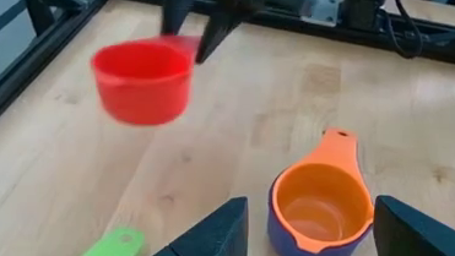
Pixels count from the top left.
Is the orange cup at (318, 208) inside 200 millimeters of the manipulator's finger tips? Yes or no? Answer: No.
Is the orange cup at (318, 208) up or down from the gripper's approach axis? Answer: Down.
